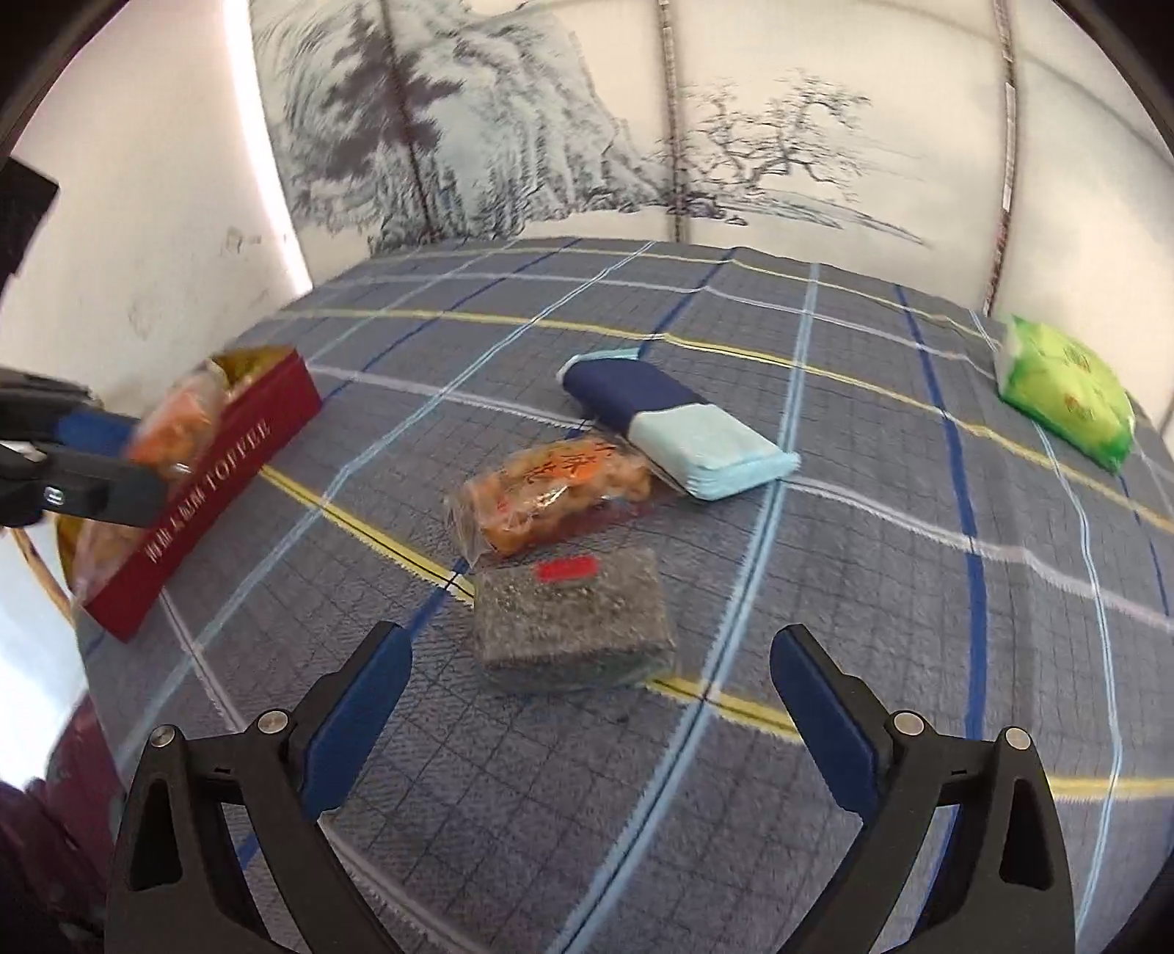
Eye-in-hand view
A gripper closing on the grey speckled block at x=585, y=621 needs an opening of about 2 in.
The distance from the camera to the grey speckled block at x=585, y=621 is 5 in.
